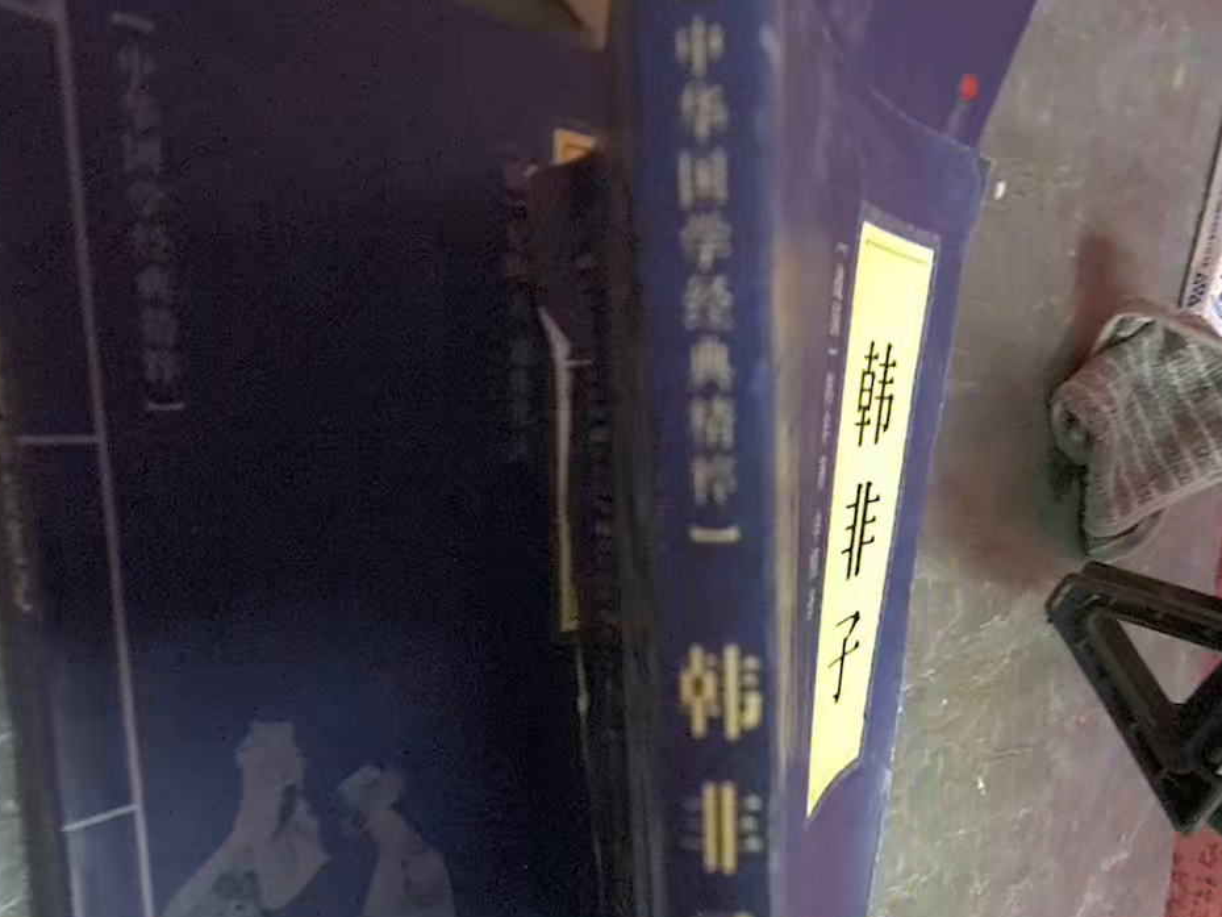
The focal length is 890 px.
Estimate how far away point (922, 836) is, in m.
0.378
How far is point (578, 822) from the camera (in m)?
0.189
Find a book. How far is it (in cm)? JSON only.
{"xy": [251, 144], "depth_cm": 12.5}
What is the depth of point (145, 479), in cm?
12.2
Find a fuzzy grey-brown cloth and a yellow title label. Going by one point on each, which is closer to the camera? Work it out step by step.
Fuzzy grey-brown cloth: pixel (1172, 412), depth ~ 43.6 cm
Yellow title label: pixel (891, 269), depth ~ 14.6 cm
Comparison: 14.6 < 43.6
Closer to the camera: yellow title label
